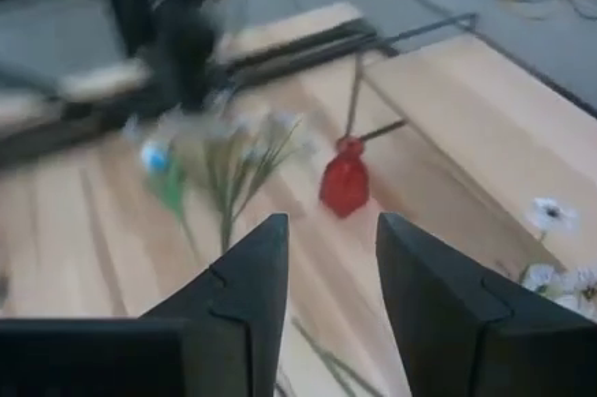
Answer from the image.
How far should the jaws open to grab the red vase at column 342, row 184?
Roughly 59 mm.
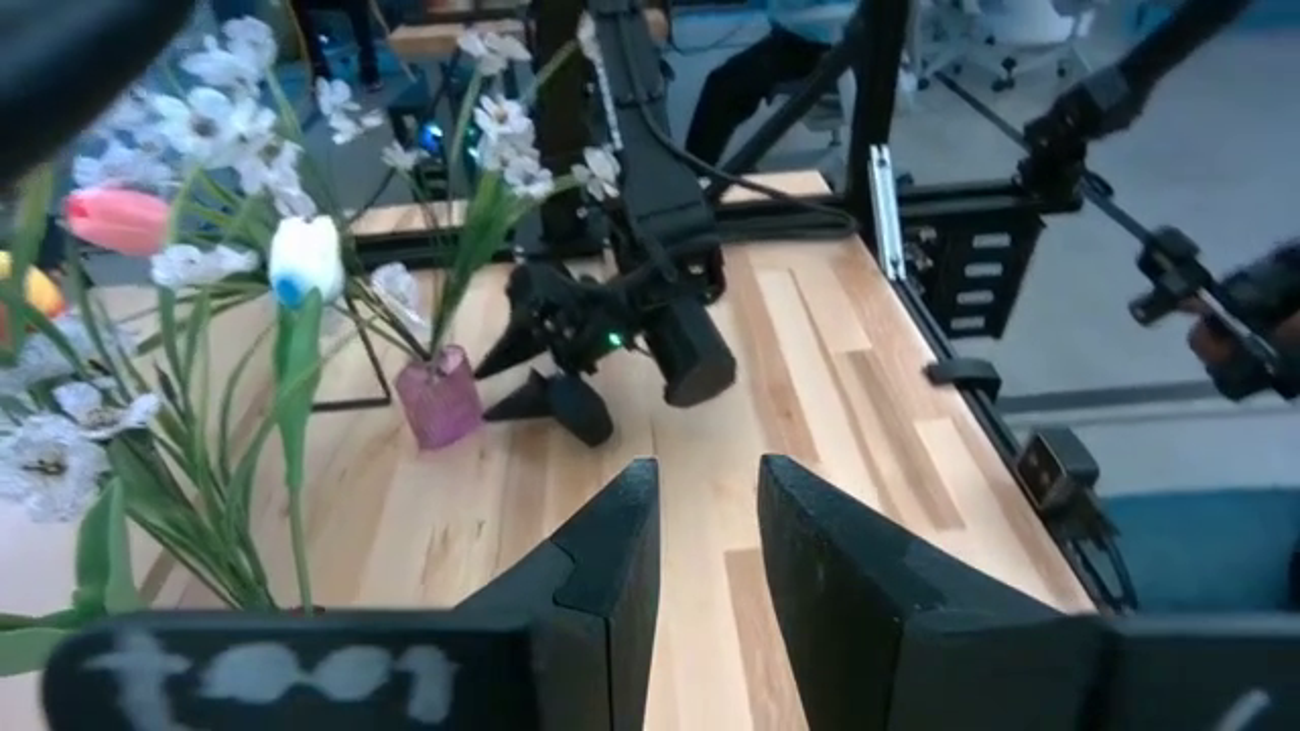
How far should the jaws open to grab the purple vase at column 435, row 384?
Roughly 63 mm.
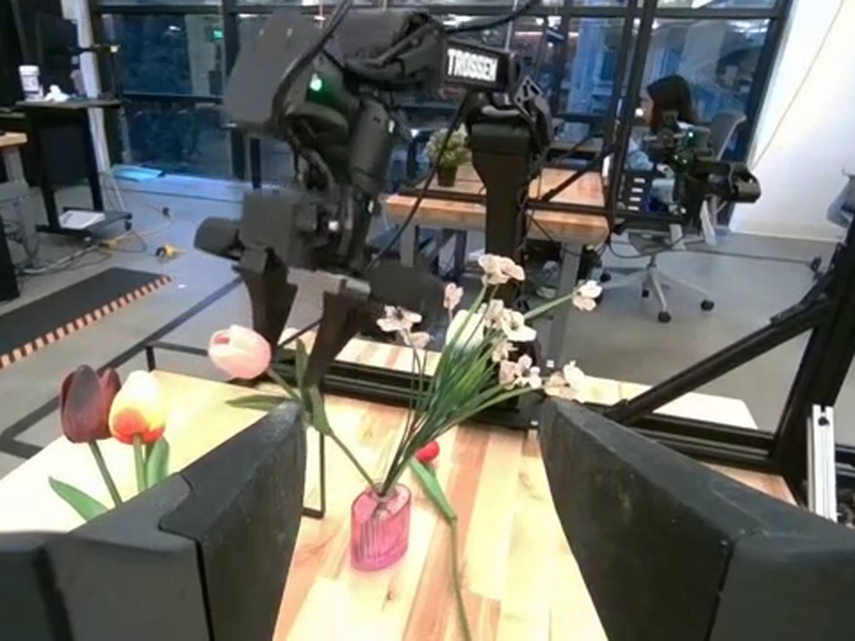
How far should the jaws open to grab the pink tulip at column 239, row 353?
Roughly 41 mm.
